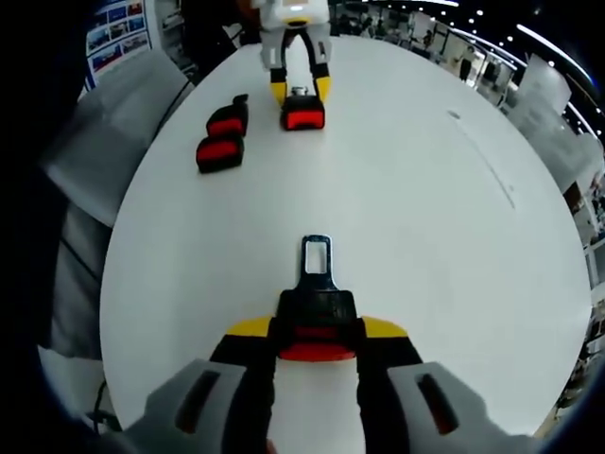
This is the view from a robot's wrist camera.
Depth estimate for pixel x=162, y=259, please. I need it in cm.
15.0 cm

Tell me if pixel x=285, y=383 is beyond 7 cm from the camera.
Yes

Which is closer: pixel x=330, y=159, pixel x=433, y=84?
Pixel x=330, y=159

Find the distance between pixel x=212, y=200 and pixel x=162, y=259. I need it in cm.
7.8 cm

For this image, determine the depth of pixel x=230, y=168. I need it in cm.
20.0 cm

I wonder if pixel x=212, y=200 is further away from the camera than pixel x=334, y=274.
Yes

